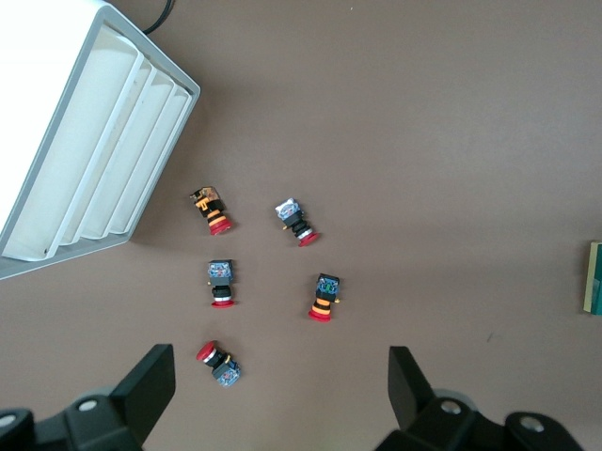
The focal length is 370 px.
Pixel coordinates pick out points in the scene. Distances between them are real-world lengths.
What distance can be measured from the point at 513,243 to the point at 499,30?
34.9cm

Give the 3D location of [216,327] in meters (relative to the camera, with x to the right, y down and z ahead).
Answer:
(-0.153, 0.172, 0.638)

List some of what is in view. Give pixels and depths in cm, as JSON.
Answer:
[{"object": "red-capped push buttons", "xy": [320, 298], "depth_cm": 59.9}]

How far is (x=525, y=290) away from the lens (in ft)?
2.06

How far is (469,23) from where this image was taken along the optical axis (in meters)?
0.58

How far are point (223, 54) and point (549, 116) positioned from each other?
0.54 metres

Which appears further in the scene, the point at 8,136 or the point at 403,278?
the point at 403,278

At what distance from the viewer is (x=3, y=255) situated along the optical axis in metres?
0.35

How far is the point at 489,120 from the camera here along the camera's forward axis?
596 mm

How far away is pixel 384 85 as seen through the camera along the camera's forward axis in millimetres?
589

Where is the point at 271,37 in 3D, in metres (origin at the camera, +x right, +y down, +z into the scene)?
(-0.052, -0.309, 0.580)

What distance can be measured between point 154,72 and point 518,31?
1.833 ft

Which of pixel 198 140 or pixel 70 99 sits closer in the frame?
pixel 70 99

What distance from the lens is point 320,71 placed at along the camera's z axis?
58.7cm

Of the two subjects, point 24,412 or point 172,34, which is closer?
point 24,412

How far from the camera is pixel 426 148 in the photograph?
0.60 meters

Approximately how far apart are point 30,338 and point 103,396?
2.273 feet

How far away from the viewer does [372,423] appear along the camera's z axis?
2.160 feet
